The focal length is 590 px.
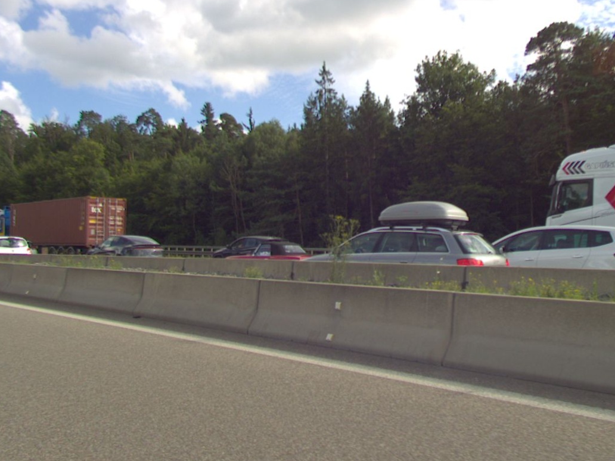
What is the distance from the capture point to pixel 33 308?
527 inches

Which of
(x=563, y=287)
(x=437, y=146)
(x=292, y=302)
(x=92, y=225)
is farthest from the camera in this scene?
(x=437, y=146)

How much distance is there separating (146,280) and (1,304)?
4972 mm

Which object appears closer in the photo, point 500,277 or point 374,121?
point 500,277

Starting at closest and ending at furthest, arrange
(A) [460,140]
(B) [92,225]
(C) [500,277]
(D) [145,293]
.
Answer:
(C) [500,277] < (D) [145,293] < (B) [92,225] < (A) [460,140]

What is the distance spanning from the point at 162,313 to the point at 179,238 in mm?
71345

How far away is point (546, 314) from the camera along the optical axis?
583 centimetres

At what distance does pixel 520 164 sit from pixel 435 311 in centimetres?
5056

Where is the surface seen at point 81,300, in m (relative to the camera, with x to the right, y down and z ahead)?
(-4.81, 1.46, 13.21)

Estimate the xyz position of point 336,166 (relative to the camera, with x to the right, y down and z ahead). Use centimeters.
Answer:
(344, -701, 6706)

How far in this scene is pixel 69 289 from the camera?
45.9 ft

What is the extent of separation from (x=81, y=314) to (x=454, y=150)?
46.9 meters

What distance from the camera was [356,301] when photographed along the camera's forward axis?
25.3 ft

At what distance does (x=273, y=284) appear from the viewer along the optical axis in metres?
8.97

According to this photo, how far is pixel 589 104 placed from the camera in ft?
153

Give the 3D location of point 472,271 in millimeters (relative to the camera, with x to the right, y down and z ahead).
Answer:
(2250, 542, 7938)

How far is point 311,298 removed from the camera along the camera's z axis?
27.3 feet

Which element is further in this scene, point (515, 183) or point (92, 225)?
point (515, 183)

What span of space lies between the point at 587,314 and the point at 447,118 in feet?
167

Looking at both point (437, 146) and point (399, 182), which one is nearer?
point (437, 146)

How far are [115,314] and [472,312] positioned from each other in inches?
303

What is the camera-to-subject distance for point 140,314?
1133 cm

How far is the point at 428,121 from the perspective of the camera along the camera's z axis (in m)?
54.2
